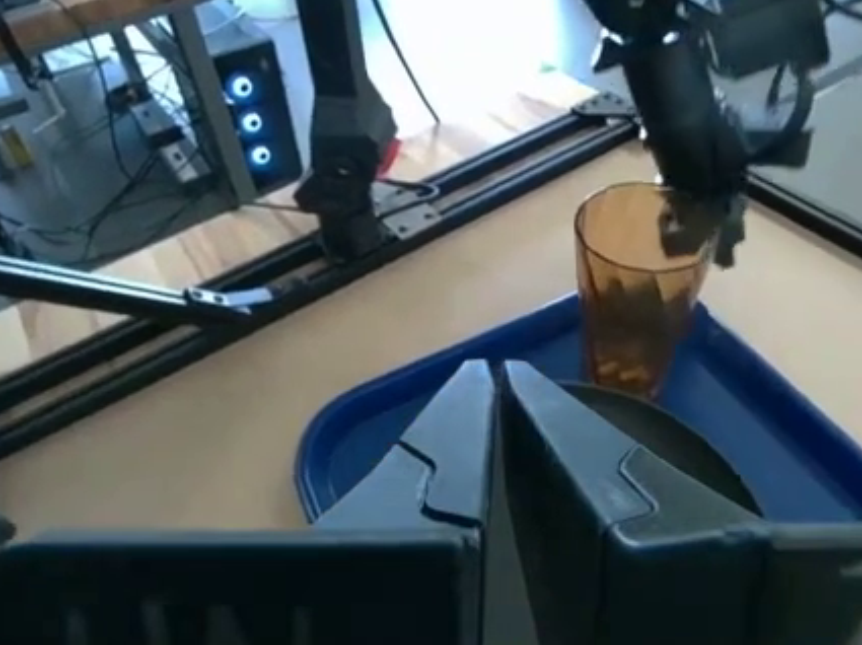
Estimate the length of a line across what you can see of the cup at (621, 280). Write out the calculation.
Physical span ≈ 8.3 cm
Edges: (576, 264), (692, 307)
Apparent span = √((692 − 576)² + (307 − 264)²) = 124 px
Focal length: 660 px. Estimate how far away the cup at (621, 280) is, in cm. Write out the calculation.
Distance from the camera = focal length × physical span / apparent span = 660 × 8.3 / 124 = 44.2 cm
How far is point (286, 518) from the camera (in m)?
0.473
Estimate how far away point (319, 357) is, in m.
0.581
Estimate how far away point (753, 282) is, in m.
0.603
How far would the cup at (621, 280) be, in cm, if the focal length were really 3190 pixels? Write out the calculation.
Distance from the camera = focal length × physical span / apparent span = 3190 × 8.3 / 124 = 213.5 cm
